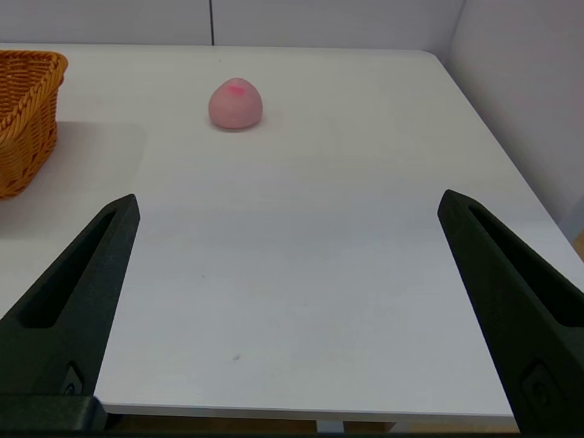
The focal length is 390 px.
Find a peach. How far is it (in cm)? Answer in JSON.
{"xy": [236, 103], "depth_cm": 45.5}
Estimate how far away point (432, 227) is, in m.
0.36
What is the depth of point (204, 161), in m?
0.43
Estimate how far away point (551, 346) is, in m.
0.08
